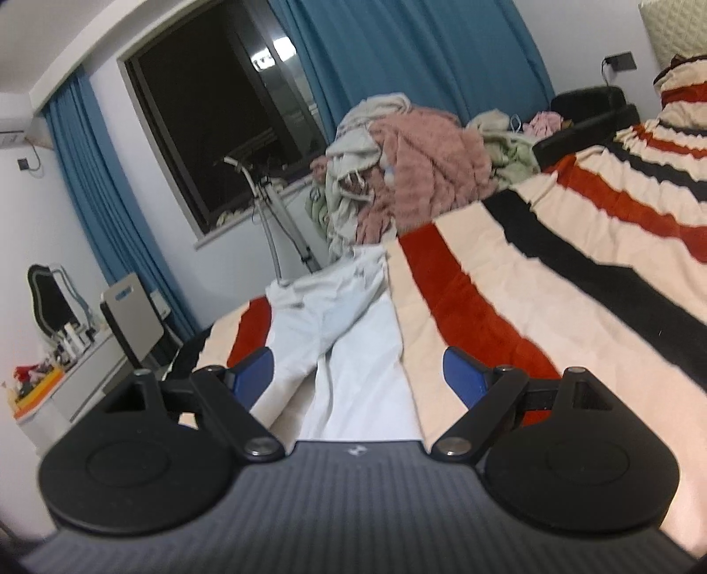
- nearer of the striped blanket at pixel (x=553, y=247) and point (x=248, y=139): The striped blanket at pixel (x=553, y=247)
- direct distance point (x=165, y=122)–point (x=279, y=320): 6 ft
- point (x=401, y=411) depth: 1 ft
